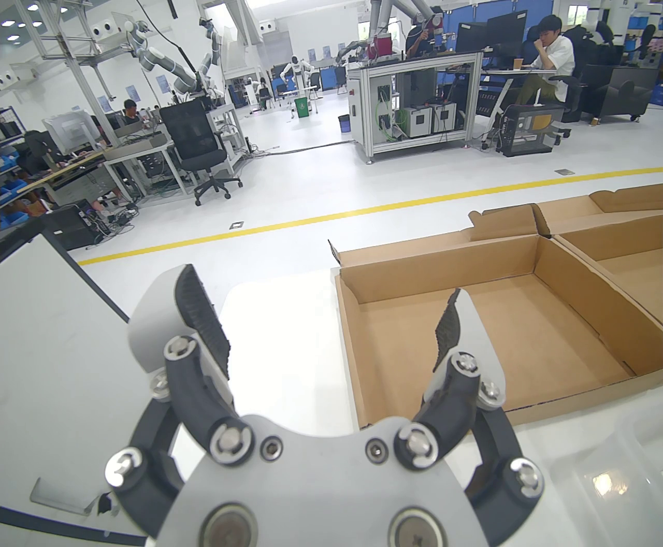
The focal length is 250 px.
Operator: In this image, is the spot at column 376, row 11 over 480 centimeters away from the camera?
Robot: Nope.
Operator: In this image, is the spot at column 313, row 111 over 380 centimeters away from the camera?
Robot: Yep.
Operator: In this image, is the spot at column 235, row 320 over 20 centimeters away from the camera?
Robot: Yep.
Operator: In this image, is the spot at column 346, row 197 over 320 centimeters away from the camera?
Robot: Nope.
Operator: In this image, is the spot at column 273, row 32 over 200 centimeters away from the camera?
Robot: Yep.
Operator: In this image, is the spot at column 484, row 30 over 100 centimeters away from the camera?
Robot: Yep.
